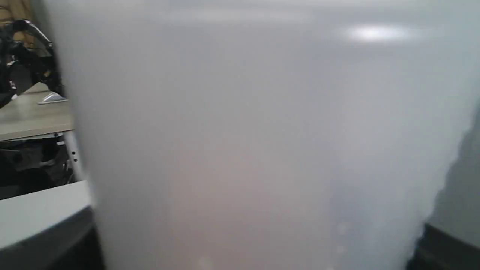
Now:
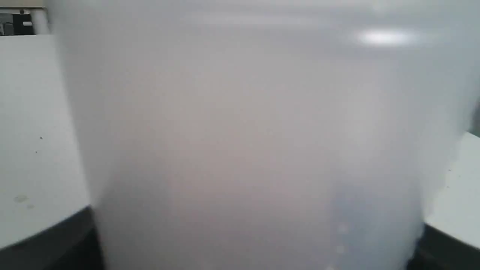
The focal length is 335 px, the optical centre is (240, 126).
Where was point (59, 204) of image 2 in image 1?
out of view
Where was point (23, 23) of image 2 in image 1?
[55, 143]
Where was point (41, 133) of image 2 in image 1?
out of view
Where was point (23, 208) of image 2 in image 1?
out of view
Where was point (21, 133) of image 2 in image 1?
out of view
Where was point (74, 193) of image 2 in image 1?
out of view
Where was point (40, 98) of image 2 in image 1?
out of view
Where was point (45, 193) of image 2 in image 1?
out of view
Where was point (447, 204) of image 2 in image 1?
out of view
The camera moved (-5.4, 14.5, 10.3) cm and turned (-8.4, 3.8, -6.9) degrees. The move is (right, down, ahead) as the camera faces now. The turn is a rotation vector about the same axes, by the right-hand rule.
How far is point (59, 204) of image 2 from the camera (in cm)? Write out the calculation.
Same point in image 1: out of view, so can't triangulate
Depth ≈ 23.0 cm
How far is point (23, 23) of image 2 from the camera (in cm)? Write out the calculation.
Same point in image 1: (55, 143)
Lens distortion: small
Corrected for the turn = (55, 143) rotated by (8.4, -3.8, 6.9) degrees = (25, 69)
Disparity in y = 69 − 23 = 46 px
Pixels from centre = 69 − 126 = -57 px
Depth = (focal length × move down − pixels from centre × move ahead) ÷ disparity = (335 × 14.5 − (-57) × 10.3) ÷ 46 = (4857.5 − (-587.1)) ÷ 46 = 5444.6 ÷ 46 = 118.4 cm
